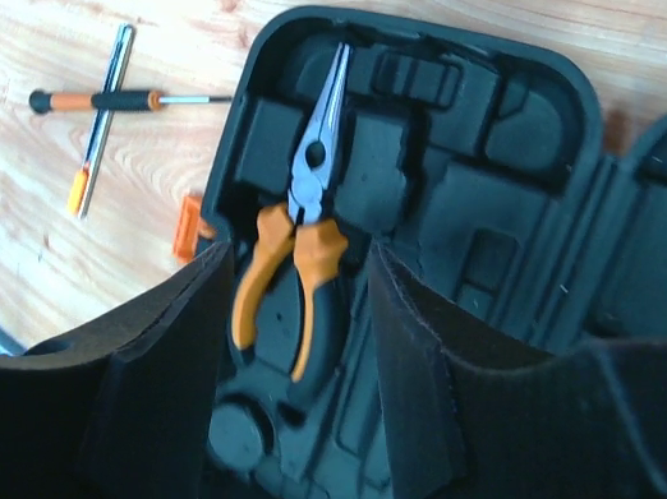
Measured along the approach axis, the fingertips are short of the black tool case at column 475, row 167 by 5 centimetres.
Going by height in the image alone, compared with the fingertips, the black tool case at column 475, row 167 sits higher.
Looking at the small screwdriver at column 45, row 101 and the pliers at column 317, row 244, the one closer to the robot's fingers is the pliers.
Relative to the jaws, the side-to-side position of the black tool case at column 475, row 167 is 6 centimetres to the right.
